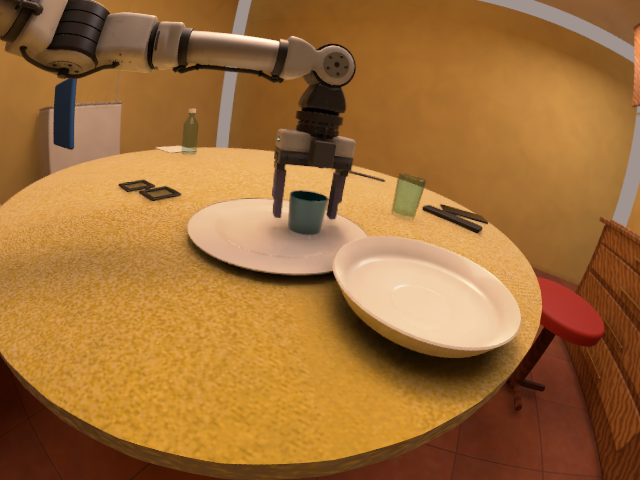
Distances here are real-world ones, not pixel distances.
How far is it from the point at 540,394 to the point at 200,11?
14.360 feet

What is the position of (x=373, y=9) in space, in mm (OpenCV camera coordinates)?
(603, -2598, 2422)

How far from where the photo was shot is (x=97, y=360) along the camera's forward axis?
0.513 ft

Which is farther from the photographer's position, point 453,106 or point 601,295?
point 453,106

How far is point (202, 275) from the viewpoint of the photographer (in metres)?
0.294

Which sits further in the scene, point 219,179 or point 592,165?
point 592,165

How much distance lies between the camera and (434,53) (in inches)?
92.35

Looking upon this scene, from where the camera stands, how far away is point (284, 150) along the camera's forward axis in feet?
1.228

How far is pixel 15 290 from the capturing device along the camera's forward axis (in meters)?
0.176

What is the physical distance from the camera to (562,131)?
1.985m

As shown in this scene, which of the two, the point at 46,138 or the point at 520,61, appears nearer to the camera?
the point at 46,138

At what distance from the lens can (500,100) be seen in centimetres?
221.2

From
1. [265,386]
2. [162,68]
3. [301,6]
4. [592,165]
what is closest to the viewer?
[265,386]

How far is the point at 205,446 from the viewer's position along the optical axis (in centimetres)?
12.8

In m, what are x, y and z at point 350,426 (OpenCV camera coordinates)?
(0.020, 0.124, 0.161)

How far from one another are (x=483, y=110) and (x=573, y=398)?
2.596m

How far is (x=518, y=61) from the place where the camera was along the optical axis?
1972 millimetres

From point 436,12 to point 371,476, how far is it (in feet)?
11.989

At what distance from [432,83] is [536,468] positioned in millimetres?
3136

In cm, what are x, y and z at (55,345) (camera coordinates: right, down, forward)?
(-21.8, 8.7, 15.0)

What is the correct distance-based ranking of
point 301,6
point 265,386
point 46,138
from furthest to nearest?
point 301,6, point 46,138, point 265,386

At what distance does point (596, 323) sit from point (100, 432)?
1.357 metres

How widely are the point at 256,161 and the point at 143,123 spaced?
2.283 metres
